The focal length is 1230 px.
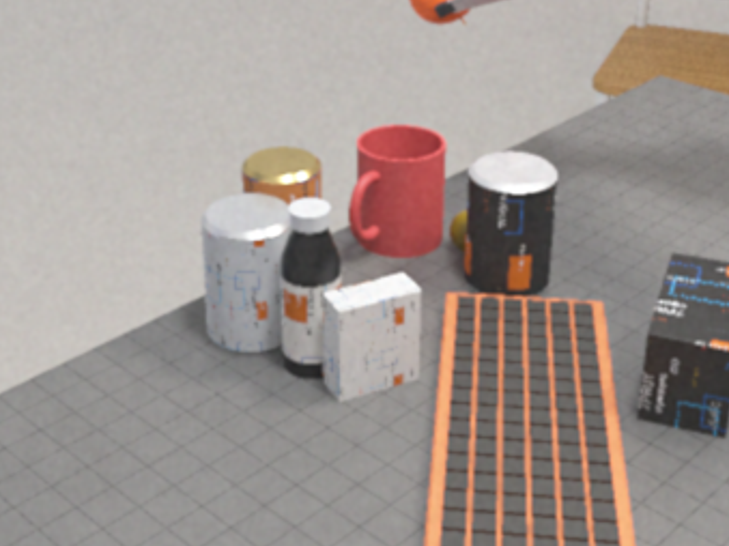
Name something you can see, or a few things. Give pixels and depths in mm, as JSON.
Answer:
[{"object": "mug", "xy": [398, 192], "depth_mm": 1088}, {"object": "can", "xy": [510, 224], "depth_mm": 1016}, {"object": "bottle", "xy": [306, 286], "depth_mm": 915}, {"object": "keyboard", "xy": [527, 519], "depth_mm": 802}]

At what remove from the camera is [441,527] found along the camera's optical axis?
0.791m

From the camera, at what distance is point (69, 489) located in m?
0.845

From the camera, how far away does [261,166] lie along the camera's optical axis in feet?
3.294

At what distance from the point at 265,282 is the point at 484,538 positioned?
276 mm

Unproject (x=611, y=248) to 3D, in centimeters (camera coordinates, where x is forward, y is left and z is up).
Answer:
(113.9, -22.8, 2.3)

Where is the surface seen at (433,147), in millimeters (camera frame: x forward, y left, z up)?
(1133, -64, 117)

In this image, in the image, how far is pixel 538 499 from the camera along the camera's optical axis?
814mm

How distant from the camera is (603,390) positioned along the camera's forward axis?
923 mm

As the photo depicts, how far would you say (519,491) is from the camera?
0.821m

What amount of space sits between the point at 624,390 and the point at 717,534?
159mm

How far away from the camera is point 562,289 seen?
1075 millimetres

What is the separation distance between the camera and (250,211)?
3.151 ft

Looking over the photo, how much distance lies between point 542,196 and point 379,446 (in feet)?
0.855
